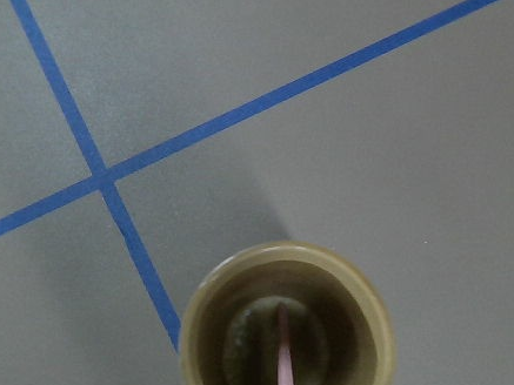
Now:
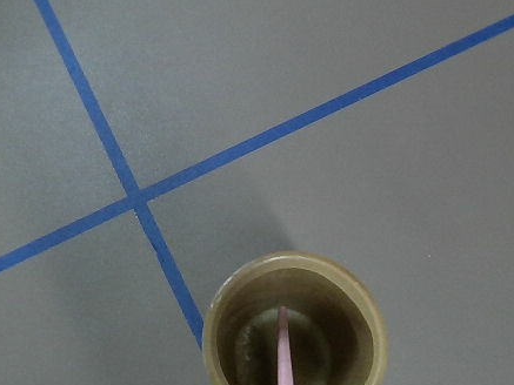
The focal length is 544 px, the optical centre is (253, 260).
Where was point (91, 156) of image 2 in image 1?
[52, 130]
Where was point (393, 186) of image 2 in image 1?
[387, 164]
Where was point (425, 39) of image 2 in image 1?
[423, 1]
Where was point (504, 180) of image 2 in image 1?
[508, 158]
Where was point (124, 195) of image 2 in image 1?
[88, 174]
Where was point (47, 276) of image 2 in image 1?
[3, 264]
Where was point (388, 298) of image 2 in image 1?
[380, 289]
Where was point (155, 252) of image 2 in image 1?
[124, 238]
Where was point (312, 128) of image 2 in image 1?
[298, 100]
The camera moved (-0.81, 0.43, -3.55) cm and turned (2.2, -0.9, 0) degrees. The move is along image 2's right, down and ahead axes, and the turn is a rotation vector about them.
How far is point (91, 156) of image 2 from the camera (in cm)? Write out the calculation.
In image 1: (52, 130)
Lens distortion: small
With the camera's turn undone = (52, 130) rotated by (-2.2, 0.9, 0) degrees = (63, 153)
Disparity in x = 63 - 91 = -28 px
Pixels from centre = 63 - 253 = -190 px
Depth = (focal length · move right - pixels from centre · move ahead) / disparity = (544 · (-0.81) - (-190) · (-3.55)) / (-28) = (-440.64 - 674.5) / (-28) = -1115.14 / (-28) = 39.8 cm
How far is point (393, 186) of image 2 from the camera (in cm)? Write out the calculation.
In image 1: (387, 164)
Lens distortion: small
With the camera's turn undone = (387, 164) rotated by (-2.2, 0.9, 0) degrees = (395, 185)
Disparity in x = 395 - 393 = 2 px, too small to triangulate
Depth by eye ≈ 38.6 cm
